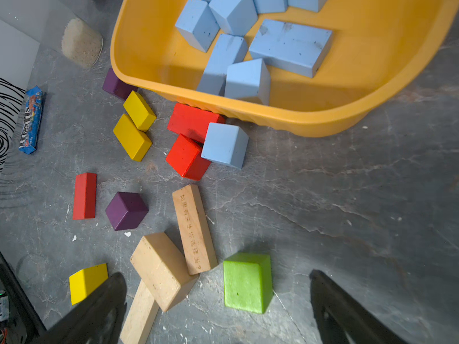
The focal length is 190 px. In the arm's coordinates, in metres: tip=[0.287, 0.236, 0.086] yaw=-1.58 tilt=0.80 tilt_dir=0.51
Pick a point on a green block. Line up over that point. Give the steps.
Green block: at (247, 268)
Spot straight below the gripper: (249, 260)
Gap right in the picture ~ -0.002 m
Gap up in the picture ~ -0.005 m
Picture right, in the arm's axes = (cos(yaw), sin(yaw)) = (cos(-1.58), sin(-1.58)) = (-0.009, -1.000)
Picture up, in the arm's axes = (-sin(yaw), cos(yaw)) = (1.000, -0.009)
Move = gap right * picture right + gap up * picture up = -0.002 * (-0.009, -1.000) + (-0.005) * (1.000, -0.009) = (-0.005, 0.002) m
New position = tip + move = (0.287, 0.236) + (-0.005, 0.002) = (0.282, 0.238) m
Length of the move = sqrt((-0.005)**2 + 0.002**2) = 0.005 m
Already lined up (within 0.02 m)? 0.005 < 0.02, so yes
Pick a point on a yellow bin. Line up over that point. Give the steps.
Yellow bin: at (388, 33)
Spot straight below the gripper: (249, 260)
Gap right in the picture ~ 0.103 m
Gap up in the picture ~ 0.150 m
Picture right, in the arm's axes = (cos(yaw), sin(yaw)) = (cos(-1.58), sin(-1.58)) = (-0.009, -1.000)
Picture up, in the arm's axes = (-sin(yaw), cos(yaw)) = (1.000, -0.009)
Move = gap right * picture right + gap up * picture up = 0.103 * (-0.009, -1.000) + 0.150 * (1.000, -0.009) = (0.149, -0.104) m
New position = tip + move = (0.287, 0.236) + (0.149, -0.104) = (0.436, 0.132) m
Length of the move = sqrt(0.149**2 + (-0.104)**2) = 0.182 m
Already lined up (within 0.02 m)? 0.182 >= 0.02, so no
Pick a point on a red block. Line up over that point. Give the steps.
Red block: at (86, 179)
Spot straight below the gripper: (249, 260)
Gap right in the picture ~ -0.238 m
Gap up in the picture ~ 0.073 m
Picture right, in the arm's axes = (cos(yaw), sin(yaw)) = (cos(-1.58), sin(-1.58)) = (-0.009, -1.000)
Picture up, in the arm's axes = (-sin(yaw), cos(yaw)) = (1.000, -0.009)
Move = gap right * picture right + gap up * picture up = -0.238 * (-0.009, -1.000) + 0.073 * (1.000, -0.009) = (0.075, 0.237) m
New position = tip + move = (0.287, 0.236) + (0.075, 0.237) = (0.362, 0.473) m
Length of the move = sqrt(0.075**2 + 0.237**2) = 0.249 m
Already lined up (within 0.02 m)? 0.249 >= 0.02, so no
